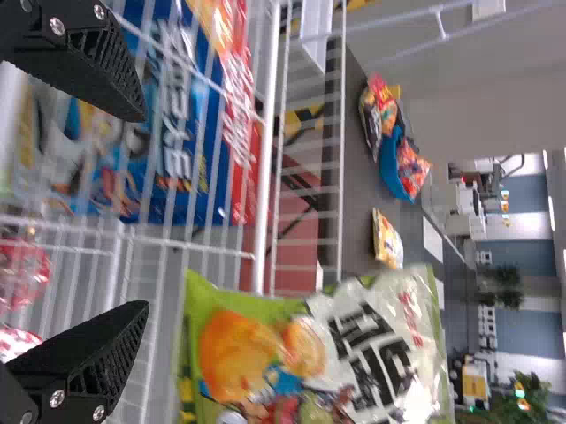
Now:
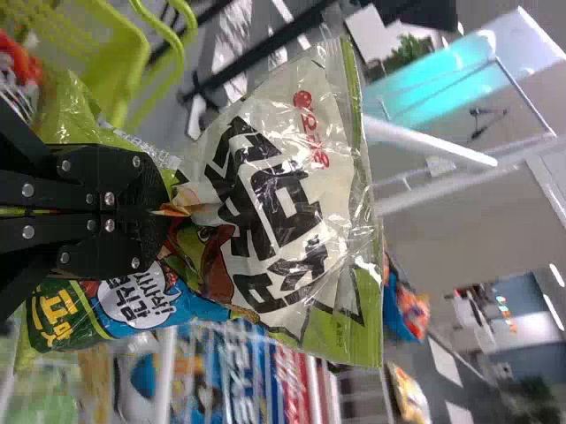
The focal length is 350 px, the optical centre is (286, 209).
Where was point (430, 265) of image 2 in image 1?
[442, 129]
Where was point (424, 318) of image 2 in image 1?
[420, 176]
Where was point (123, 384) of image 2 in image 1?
[46, 122]
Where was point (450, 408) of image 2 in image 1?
hidden
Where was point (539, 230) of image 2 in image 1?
out of view
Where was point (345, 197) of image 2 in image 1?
moved
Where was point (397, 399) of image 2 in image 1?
[375, 243]
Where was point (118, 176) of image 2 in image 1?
moved
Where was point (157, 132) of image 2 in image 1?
out of view
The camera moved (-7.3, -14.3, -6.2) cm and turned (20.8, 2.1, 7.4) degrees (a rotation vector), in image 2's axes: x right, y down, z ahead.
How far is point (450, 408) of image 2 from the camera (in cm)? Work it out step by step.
Same point in image 1: hidden, so can't triangulate
Estimated depth ≈ 493.0 cm
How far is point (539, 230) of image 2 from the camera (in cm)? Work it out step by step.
Same point in image 1: out of view, so can't triangulate
Estimated depth ≈ 159.6 cm
